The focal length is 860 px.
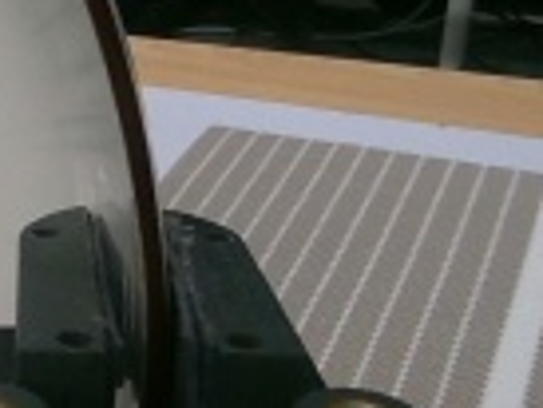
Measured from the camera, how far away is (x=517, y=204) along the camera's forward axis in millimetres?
379

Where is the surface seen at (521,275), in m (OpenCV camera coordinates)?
(0.087, 0.027, 0.342)

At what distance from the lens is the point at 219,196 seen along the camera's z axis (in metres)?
0.386

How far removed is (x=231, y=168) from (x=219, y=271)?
311mm

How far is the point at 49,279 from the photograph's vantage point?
0.087 metres

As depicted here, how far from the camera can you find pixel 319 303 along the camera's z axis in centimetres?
32.9

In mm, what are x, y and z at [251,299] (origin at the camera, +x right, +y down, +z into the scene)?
(-2, 10, 89)

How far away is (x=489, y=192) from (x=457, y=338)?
0.302 ft

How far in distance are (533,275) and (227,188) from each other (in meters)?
0.127

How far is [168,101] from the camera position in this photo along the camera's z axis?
1.524 feet

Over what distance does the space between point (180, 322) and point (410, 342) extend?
23.7 cm

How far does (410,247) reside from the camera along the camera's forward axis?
1.165 feet

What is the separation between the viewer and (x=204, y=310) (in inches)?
3.30

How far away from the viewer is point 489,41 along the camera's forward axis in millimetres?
1841

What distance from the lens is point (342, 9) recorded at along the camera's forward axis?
71.95 inches

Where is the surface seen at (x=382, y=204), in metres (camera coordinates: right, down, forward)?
(0.043, 0.001, 0.381)
